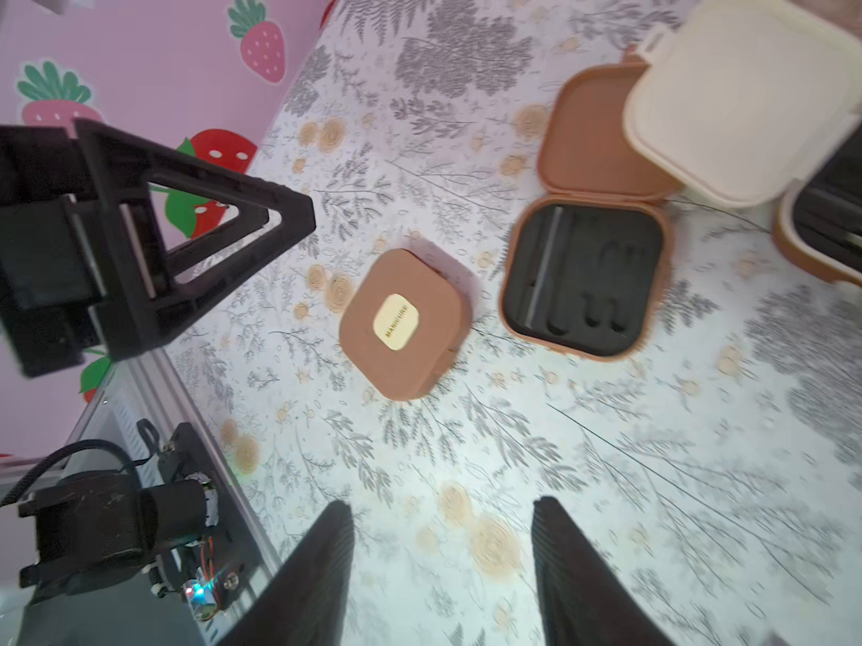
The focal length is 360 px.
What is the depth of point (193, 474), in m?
0.434
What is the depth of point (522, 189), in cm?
31.5
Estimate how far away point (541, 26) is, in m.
0.333
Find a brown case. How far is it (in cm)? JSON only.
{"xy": [404, 371], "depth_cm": 30.6}
